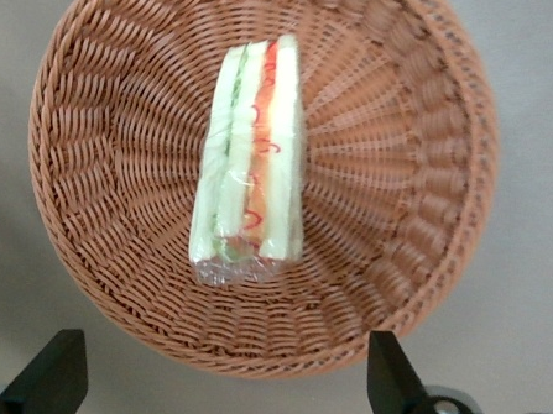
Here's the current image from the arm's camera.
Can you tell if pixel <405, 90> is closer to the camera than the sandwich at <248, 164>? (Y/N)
N
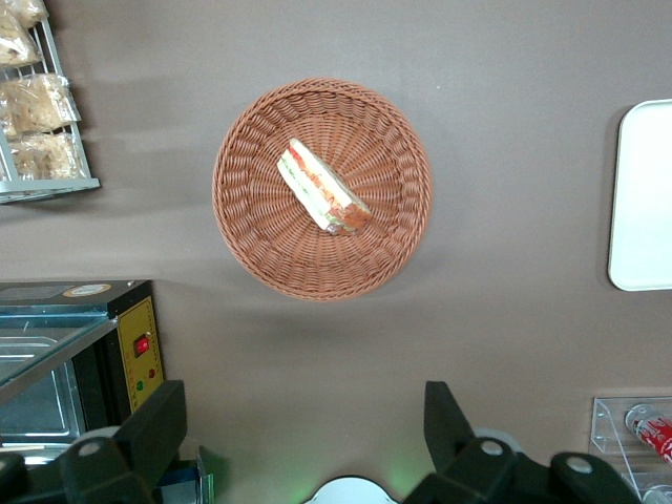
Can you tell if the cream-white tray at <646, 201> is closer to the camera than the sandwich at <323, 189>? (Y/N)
N
